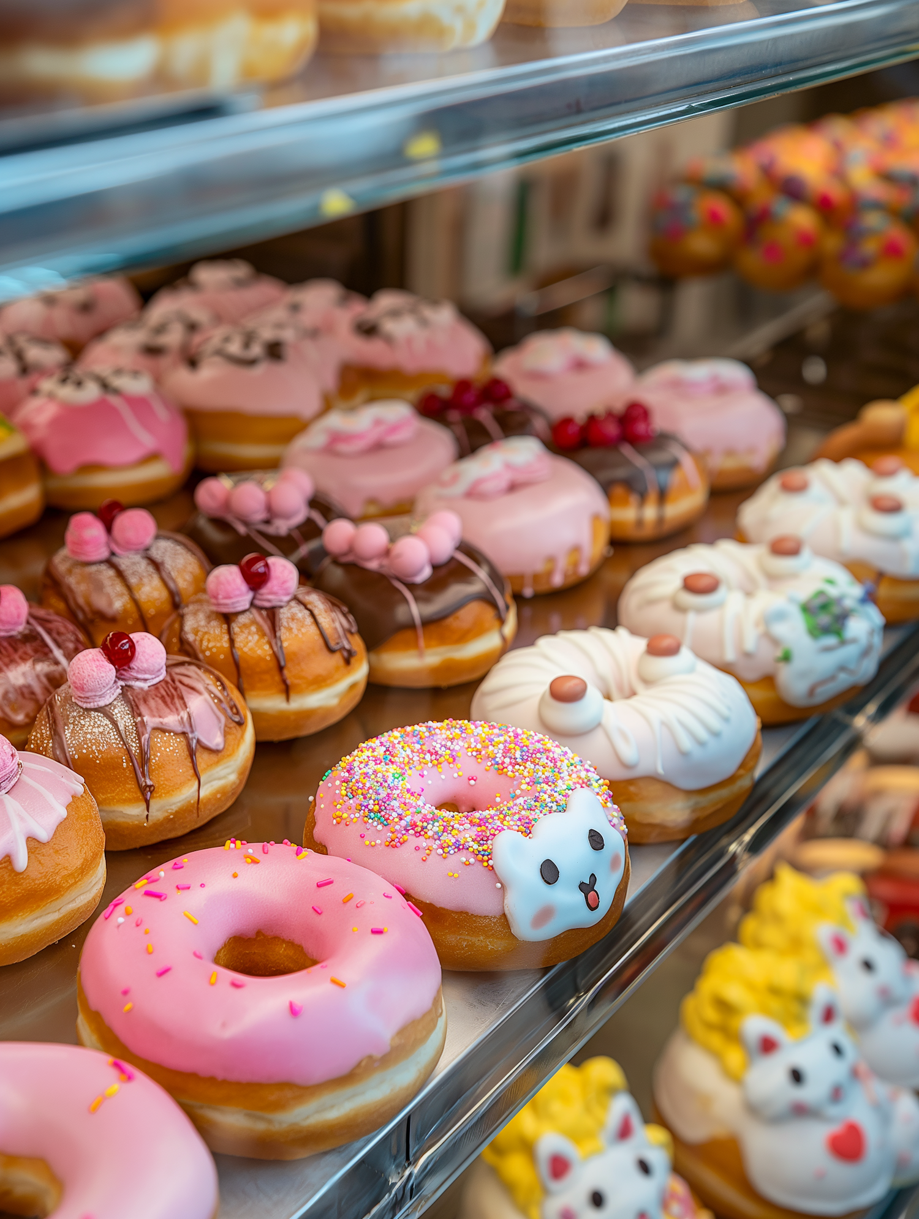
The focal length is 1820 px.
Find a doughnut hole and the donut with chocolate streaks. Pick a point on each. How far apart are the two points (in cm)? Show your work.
Doughnut hole: pixel (263, 956), depth ≈ 52.4 cm
Donut with chocolate streaks: pixel (149, 736), depth ≈ 57.6 cm
Gap across the image ≈ 7.2 cm
Depth gap = 57.6 - 52.4 = 5.2 cm
Straight-line distance = sqrt(gap across the image^2 + depth gap^2) = sqrt(7.2^2 + 5.2^2) = 8.9 cm
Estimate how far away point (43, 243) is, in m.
0.377
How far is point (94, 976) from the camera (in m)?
0.497
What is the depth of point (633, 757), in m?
0.595
